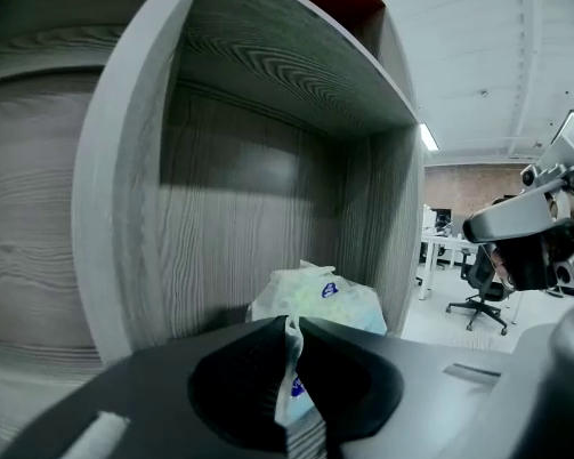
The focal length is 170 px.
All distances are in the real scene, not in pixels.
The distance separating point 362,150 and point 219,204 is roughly 21.9 centimetres.
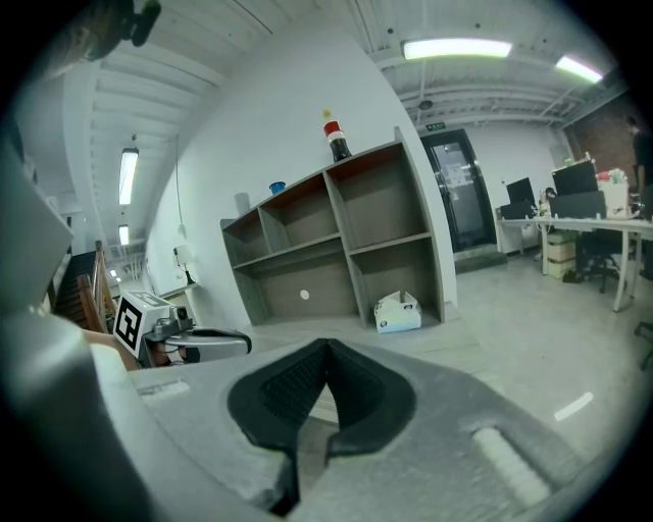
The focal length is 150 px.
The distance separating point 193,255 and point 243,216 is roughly 105.1 centimetres.
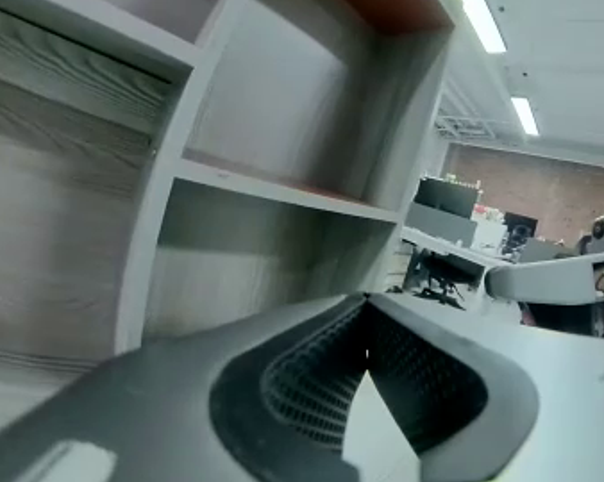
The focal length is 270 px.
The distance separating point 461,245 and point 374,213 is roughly 223.6 centimetres.
